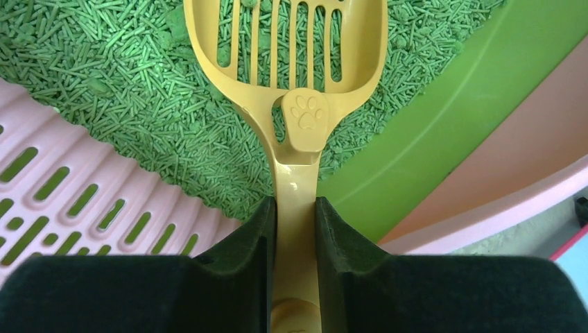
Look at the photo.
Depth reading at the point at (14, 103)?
about 10.9 centimeters
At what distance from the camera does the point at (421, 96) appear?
about 21.7 centimeters
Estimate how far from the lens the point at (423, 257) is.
about 3.4 centimeters
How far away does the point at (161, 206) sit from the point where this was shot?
about 13.6 centimeters
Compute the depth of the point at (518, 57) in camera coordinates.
about 18.0 centimeters
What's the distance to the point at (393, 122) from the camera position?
about 22.2 centimeters
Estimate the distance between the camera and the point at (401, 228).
about 16.7 centimeters
